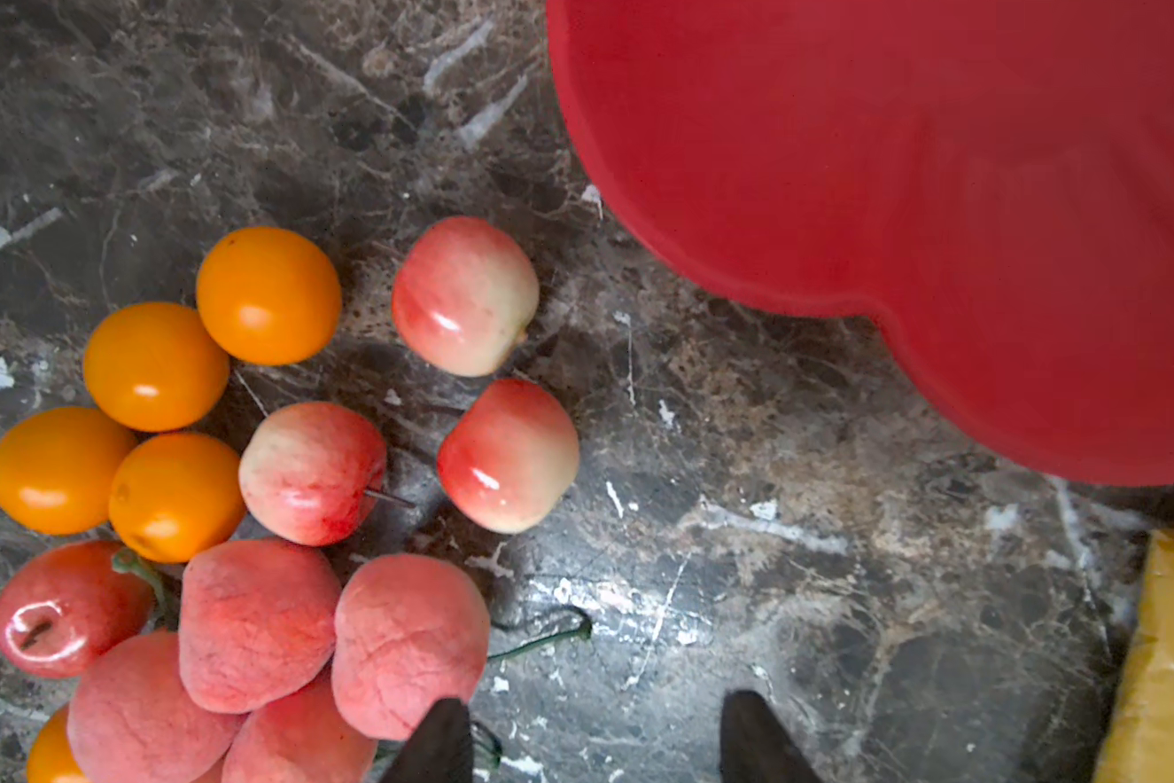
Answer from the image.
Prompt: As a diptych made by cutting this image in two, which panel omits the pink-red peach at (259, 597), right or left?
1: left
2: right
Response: 2

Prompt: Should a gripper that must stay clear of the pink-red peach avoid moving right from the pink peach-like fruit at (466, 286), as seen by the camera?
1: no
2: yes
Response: 1

